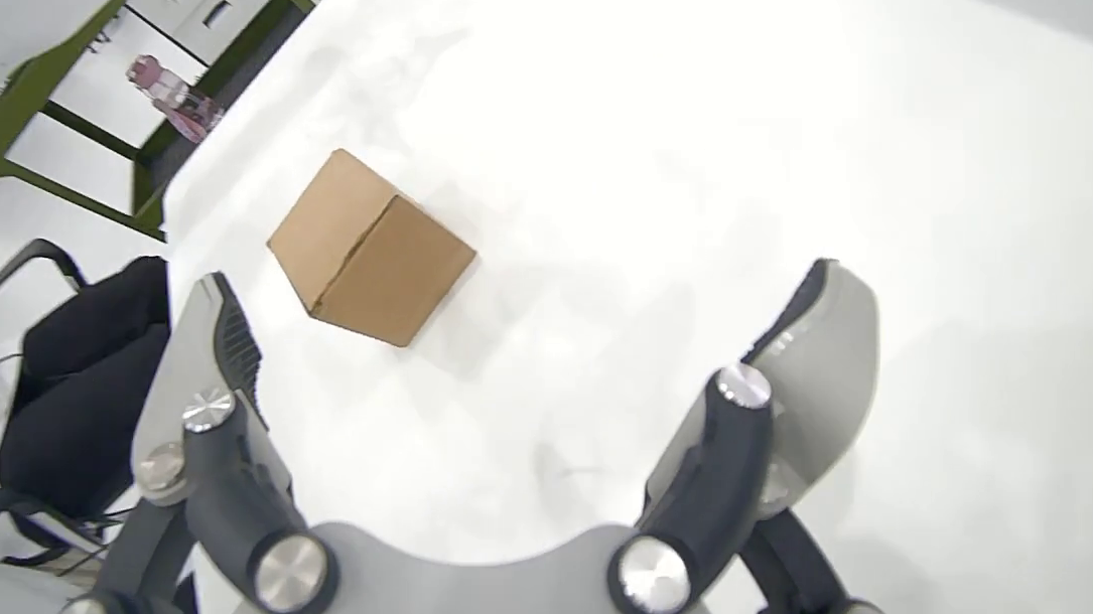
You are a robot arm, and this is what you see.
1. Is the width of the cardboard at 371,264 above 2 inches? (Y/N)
Y
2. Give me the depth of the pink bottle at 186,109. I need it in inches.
40.6
